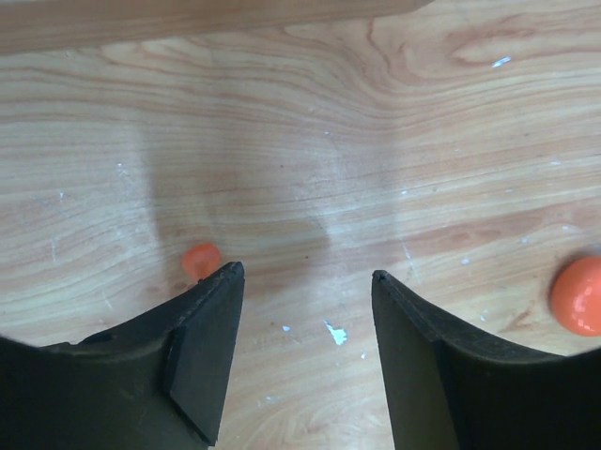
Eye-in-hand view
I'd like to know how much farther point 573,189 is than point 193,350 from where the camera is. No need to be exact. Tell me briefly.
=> Just about 0.12 metres.
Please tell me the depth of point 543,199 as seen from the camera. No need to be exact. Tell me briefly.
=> It's about 0.21 metres away.
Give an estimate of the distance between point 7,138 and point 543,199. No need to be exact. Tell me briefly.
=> My estimate is 0.26 metres.
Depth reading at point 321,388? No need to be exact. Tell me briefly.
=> Maybe 0.20 metres.
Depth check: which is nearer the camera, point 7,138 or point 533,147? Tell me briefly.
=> point 7,138
